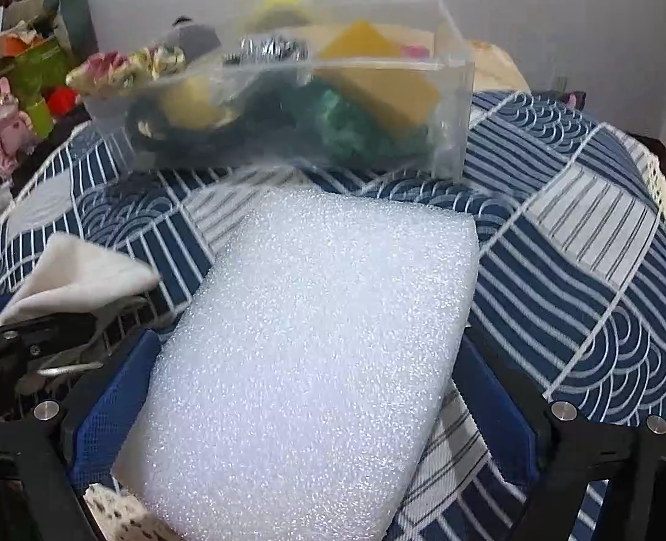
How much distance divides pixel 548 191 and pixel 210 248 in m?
0.200

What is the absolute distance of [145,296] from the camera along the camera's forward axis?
0.607 ft

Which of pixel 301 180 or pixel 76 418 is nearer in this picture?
pixel 76 418

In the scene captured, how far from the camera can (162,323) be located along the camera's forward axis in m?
0.175

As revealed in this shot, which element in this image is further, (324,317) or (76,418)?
(324,317)

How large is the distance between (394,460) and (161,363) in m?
0.070

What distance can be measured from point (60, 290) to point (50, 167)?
0.806 feet

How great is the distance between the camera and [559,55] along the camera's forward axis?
1.272 metres

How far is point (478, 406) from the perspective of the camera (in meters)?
0.093

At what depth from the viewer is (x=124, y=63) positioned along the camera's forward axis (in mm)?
173

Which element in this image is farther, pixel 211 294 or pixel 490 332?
pixel 490 332

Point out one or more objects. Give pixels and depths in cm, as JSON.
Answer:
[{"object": "white foam block", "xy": [313, 365], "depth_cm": 9.7}]

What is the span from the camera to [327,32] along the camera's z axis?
0.284m

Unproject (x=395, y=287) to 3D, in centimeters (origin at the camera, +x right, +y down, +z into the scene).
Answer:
(1.8, 0.5, 10.7)

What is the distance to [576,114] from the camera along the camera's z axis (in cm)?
23.7

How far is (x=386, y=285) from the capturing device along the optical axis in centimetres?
10.7

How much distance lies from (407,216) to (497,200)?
0.335ft

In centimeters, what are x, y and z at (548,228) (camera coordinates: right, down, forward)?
(11.7, -2.0, 17.9)
